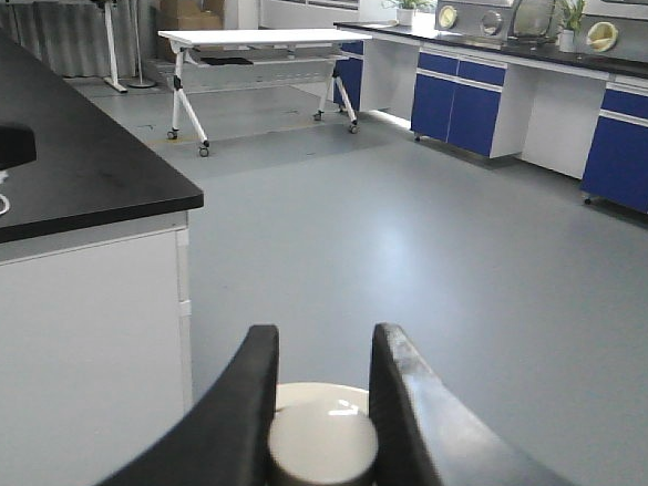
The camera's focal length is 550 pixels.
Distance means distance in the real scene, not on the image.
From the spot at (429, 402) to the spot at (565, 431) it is 1.7 metres.
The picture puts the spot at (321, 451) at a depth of 0.1 metres.
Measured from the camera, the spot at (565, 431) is 1.5 metres away.
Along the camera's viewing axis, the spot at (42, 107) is 1.4 metres out.
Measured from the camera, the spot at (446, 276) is 2.3 metres away.
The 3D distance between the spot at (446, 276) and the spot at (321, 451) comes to 2.3 metres.
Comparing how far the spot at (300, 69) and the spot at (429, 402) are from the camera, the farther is the spot at (300, 69).
